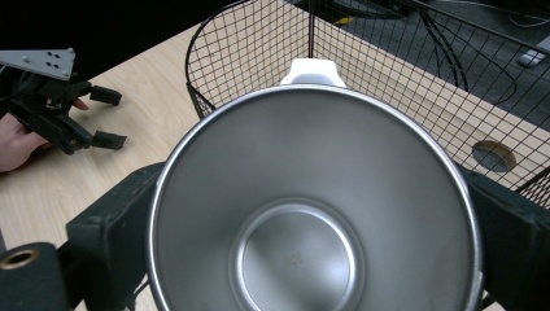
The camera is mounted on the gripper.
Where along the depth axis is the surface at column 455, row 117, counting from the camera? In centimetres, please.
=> 38.9 cm.
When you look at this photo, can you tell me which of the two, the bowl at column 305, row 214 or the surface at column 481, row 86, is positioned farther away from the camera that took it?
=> The surface at column 481, row 86.
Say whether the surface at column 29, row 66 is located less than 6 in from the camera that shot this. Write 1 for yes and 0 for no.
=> 0
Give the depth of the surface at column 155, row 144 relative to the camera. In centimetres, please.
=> 40.2 cm.
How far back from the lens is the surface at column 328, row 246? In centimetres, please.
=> 9.9 cm.
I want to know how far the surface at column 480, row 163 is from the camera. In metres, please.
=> 0.346 m.
